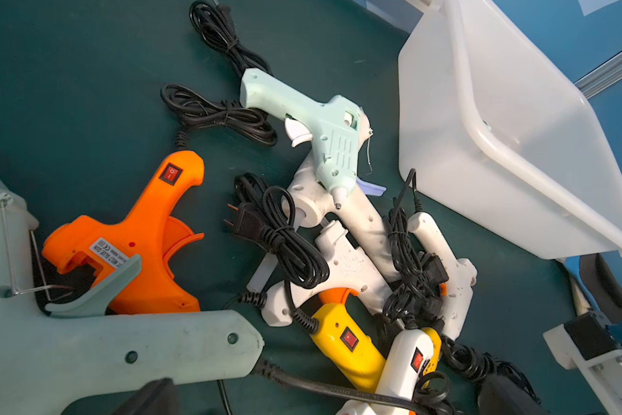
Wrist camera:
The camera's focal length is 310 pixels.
Camera's-eye view: which sideways move, right or left, would carry the gripper clear of the orange gun?
=> right
To get closer to the orange gun, which way should the gripper slide sideways in the camera's view, left or right?
=> left
